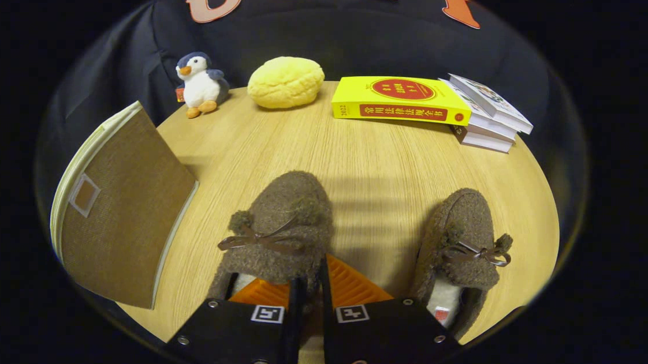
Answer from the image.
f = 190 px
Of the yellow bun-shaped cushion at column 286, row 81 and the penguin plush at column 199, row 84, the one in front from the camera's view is the yellow bun-shaped cushion.
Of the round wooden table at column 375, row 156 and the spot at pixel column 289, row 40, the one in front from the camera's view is the round wooden table at column 375, row 156.
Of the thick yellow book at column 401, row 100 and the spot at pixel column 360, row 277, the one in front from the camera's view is the spot at pixel column 360, row 277.
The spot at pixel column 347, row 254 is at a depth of 18cm.
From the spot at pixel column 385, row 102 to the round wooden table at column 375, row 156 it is 12cm.
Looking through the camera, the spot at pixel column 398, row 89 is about 32cm away.
